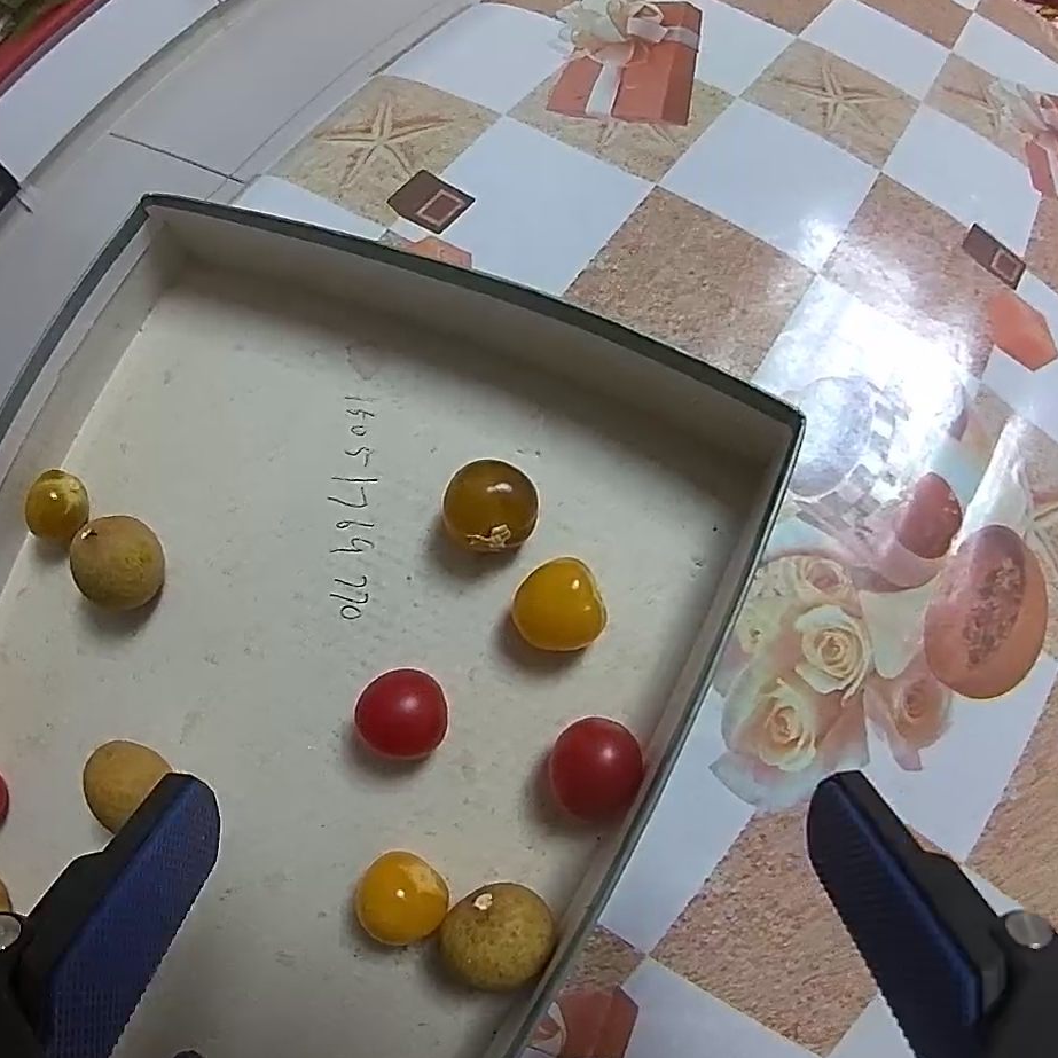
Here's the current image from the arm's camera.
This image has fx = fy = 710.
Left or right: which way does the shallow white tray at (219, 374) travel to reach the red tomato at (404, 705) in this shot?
Right.
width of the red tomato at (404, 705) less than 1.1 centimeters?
Nope.
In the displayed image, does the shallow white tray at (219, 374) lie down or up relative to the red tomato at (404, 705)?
Up.
